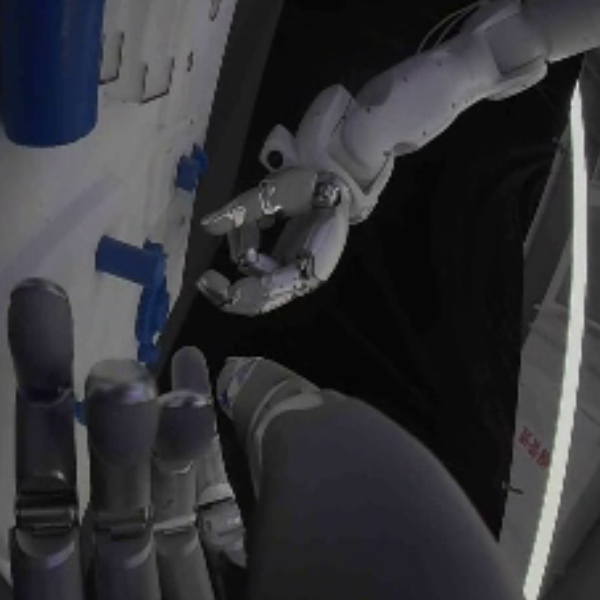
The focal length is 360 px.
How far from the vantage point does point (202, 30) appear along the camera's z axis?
0.28m

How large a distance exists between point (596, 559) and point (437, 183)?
8.227 ft

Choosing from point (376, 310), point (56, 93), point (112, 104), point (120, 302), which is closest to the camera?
point (56, 93)

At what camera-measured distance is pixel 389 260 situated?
1074mm

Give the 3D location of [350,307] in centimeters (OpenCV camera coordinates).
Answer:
(14.2, 1.6, 102.4)

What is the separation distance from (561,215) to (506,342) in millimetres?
1923

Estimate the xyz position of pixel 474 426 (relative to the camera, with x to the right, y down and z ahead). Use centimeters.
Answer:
(59.6, 31.5, 109.6)

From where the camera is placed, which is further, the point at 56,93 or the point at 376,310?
the point at 376,310

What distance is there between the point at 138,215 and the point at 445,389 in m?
1.04

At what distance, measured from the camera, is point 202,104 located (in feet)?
1.19

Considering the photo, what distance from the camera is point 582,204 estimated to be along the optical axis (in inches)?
64.90

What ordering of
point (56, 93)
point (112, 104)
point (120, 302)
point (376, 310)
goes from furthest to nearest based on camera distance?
1. point (376, 310)
2. point (120, 302)
3. point (112, 104)
4. point (56, 93)

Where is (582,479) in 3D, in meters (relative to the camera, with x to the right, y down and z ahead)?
(1.931, 0.819, 1.835)

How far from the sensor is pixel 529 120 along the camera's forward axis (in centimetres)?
132.8

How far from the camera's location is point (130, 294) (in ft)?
0.95

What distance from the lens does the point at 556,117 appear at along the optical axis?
4.451 ft

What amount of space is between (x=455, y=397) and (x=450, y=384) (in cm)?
4.1

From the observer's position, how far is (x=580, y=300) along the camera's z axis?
151.1 cm

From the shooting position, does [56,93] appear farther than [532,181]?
No

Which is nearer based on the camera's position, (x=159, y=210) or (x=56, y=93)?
(x=56, y=93)

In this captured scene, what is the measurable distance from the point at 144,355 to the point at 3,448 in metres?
0.24

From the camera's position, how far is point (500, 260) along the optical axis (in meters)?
1.22

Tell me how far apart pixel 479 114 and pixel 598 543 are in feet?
8.16
